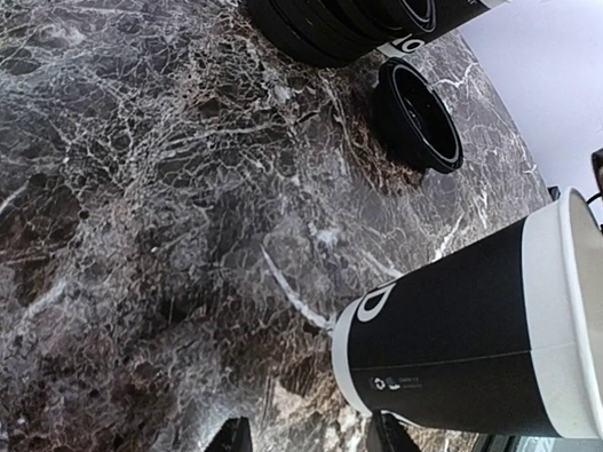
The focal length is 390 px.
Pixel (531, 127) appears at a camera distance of 545mm.
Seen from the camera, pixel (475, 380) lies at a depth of 105mm.
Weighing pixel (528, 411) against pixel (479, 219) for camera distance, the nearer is pixel (528, 411).
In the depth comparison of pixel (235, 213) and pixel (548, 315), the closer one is pixel (548, 315).
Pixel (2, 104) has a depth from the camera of 109mm.
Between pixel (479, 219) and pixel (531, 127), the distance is 361mm.
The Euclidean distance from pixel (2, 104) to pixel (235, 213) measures 103mm.
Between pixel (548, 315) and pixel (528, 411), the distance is 32mm.
